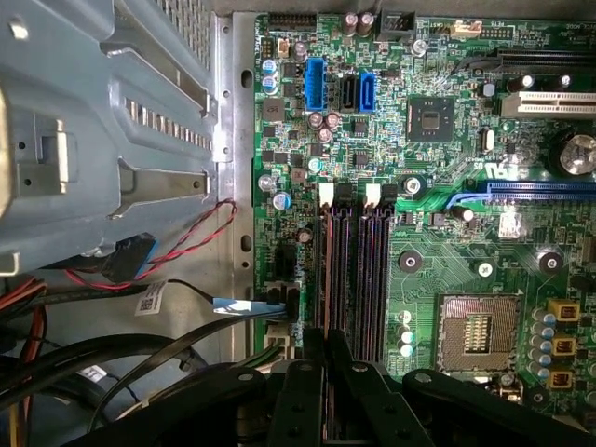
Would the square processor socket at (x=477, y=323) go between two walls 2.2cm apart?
no
